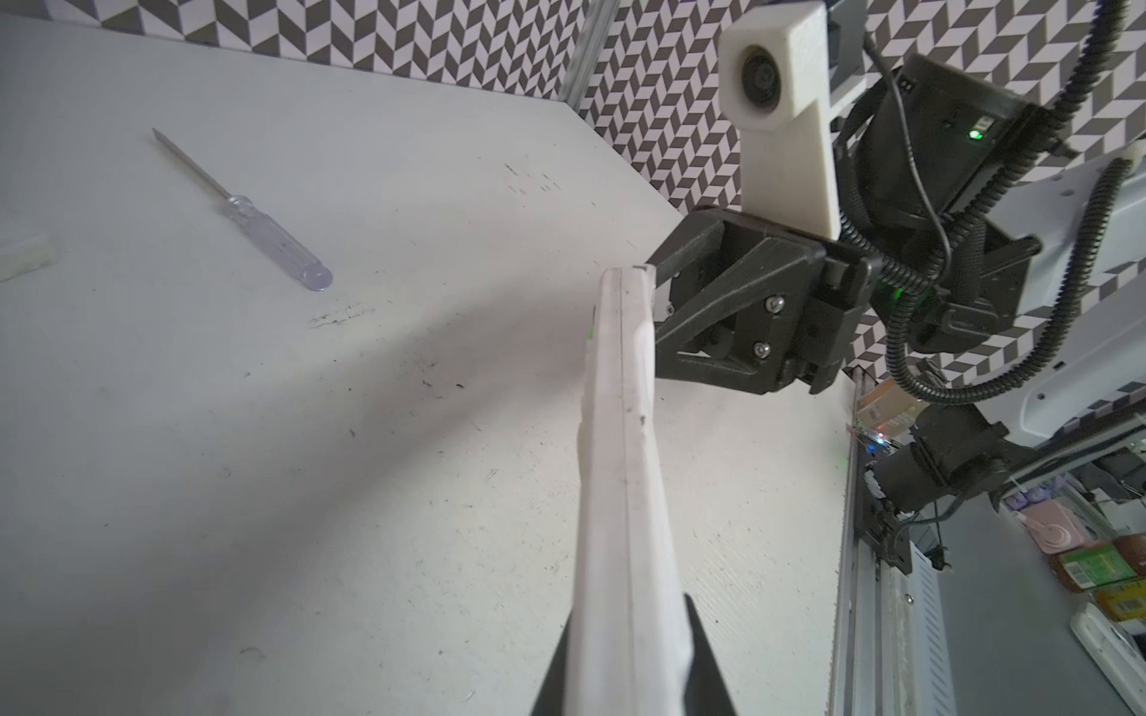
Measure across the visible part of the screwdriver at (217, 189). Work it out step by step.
Actual size ≈ 14.8 cm
Endpoints: (154, 134), (327, 287)
Size in pixels = sqrt((327 - 154)^2 + (287 - 134)^2) = 231 px
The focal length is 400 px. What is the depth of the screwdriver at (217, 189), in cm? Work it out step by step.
Depth = focal length * actual size / size in pixels = 400 * 14.8 / 231 = 25.6 cm
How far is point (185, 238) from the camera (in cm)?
23.7
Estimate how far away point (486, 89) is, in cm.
60.8
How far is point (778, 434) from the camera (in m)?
0.454
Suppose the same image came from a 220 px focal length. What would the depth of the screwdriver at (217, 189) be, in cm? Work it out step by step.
Depth = focal length * actual size / size in pixels = 220 * 14.8 / 231 = 14.1 cm
